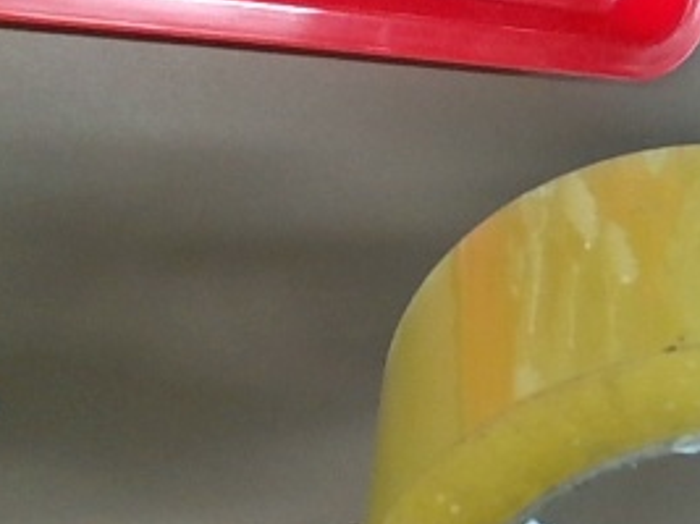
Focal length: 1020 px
The z-distance from the camera to the point at 132,326 is 350 millimetres.
Seen from the camera, the point at 226,58 lies at a depth of 339 millimetres.
From the lens, the point at 460,182 is about 385 millimetres away.
